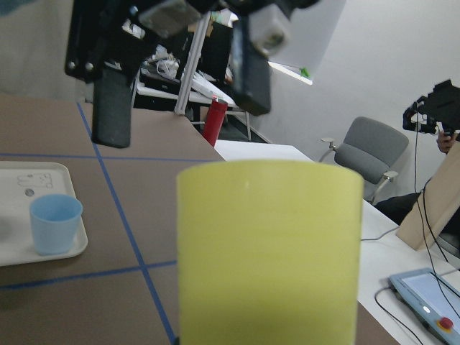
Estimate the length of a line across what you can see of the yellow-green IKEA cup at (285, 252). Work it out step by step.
Real size ~ 6.8 cm
Opposite edges: (178, 252), (359, 252)
Size in pixels = 359 - 178 = 181 px
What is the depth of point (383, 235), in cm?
120.3
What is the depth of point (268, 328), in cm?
10.9
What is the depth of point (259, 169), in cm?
10.9
